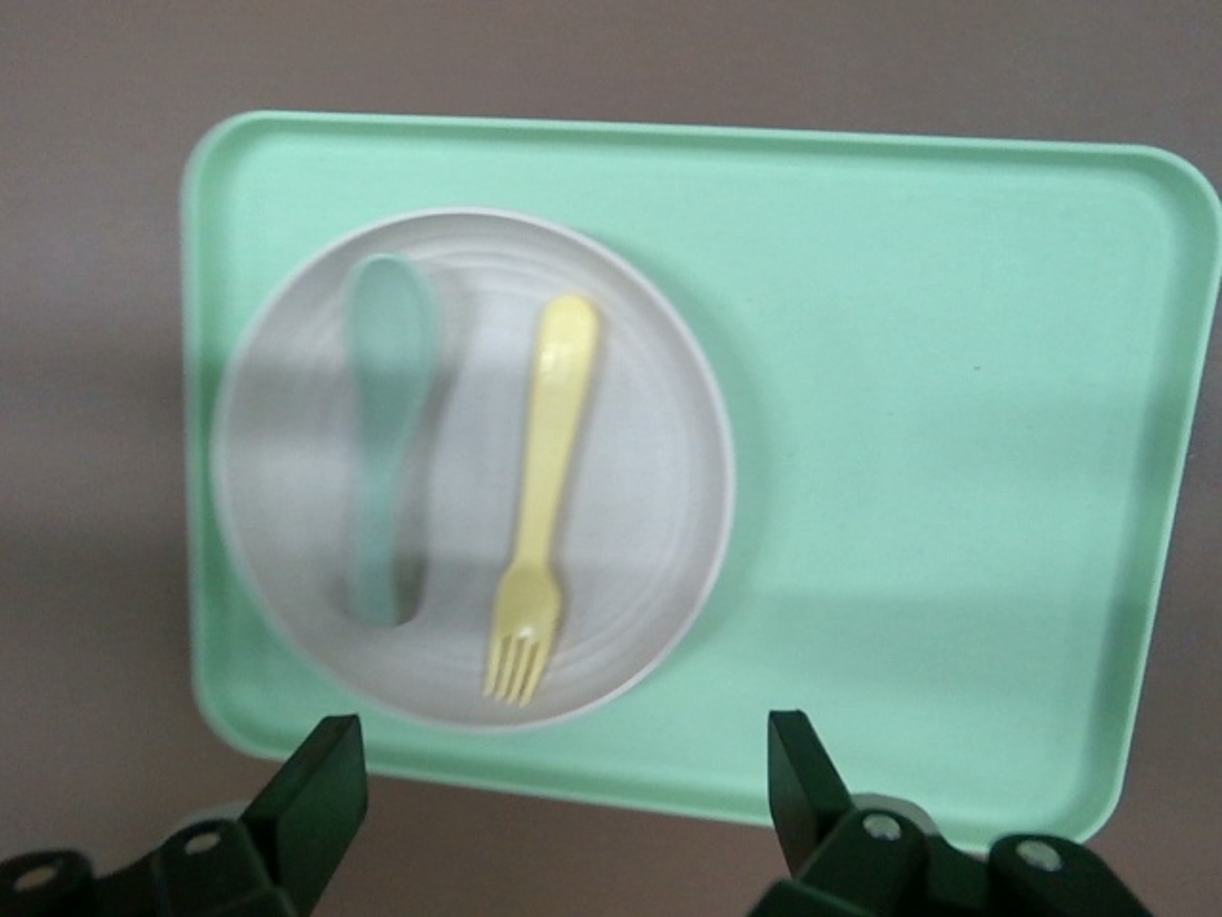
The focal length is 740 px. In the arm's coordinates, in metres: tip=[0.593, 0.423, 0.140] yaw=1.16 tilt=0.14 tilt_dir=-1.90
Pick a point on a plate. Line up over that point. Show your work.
Plate: at (646, 511)
Going straight down, the gripper lands at: (632, 568)
Offset right in the image: about 0.006 m
Offset up in the image: about 0.024 m
Image right, in the arm's axes = (cos(yaw), sin(yaw)) = (cos(1.16), sin(1.16)) = (0.399, 0.917)
Image up, in the arm's axes = (-sin(yaw), cos(yaw)) = (-0.917, 0.399)
Move = offset right * image right + offset up * image up = 0.006 * (0.399, 0.917) + 0.024 * (-0.917, 0.399) = (-0.020, 0.015) m
Target = tip + move = (0.593, 0.423) + (-0.020, 0.015) = (0.573, 0.438) m
Length of the move = sqrt((-0.020)^2 + 0.015^2) = 0.025 m
Lined up already (within 0.02 m)? 0.025 >= 0.02, so no
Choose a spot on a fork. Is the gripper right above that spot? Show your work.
Fork: at (566, 339)
Going straight down, the gripper lands at: (632, 568)
Offset right in the image: about -0.023 m
Offset up in the image: about 0.090 m
Image right, in the arm's axes = (cos(yaw), sin(yaw)) = (cos(1.16), sin(1.16)) = (0.399, 0.917)
Image up, in the arm's axes = (-sin(yaw), cos(yaw)) = (-0.917, 0.399)
Move = offset right * image right + offset up * image up = -0.023 * (0.399, 0.917) + 0.090 * (-0.917, 0.399) = (-0.092, 0.015) m
Target = tip + move = (0.593, 0.423) + (-0.092, 0.015) = (0.501, 0.438) m
Length of the move = sqrt((-0.092)^2 + 0.015^2) = 0.093 m
Lined up (within 0.02 m)? 0.093 >= 0.02, so no
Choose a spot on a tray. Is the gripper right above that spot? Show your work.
Tray: at (951, 333)
Going straight down, the gripper lands at: (632, 568)
Offset right in the image: about 0.119 m
Offset up in the image: about 0.091 m
Image right, in the arm's axes = (cos(yaw), sin(yaw)) = (cos(1.16), sin(1.16)) = (0.399, 0.917)
Image up, in the arm's axes = (-sin(yaw), cos(yaw)) = (-0.917, 0.399)
Move = offset right * image right + offset up * image up = 0.119 * (0.399, 0.917) + 0.091 * (-0.917, 0.399) = (-0.036, 0.145) m
Target = tip + move = (0.593, 0.423) + (-0.036, 0.145) = (0.557, 0.568) m
Length of the move = sqrt((-0.036)^2 + 0.145^2) = 0.149 m
Lined up (within 0.02 m)? 0.149 >= 0.02, so no
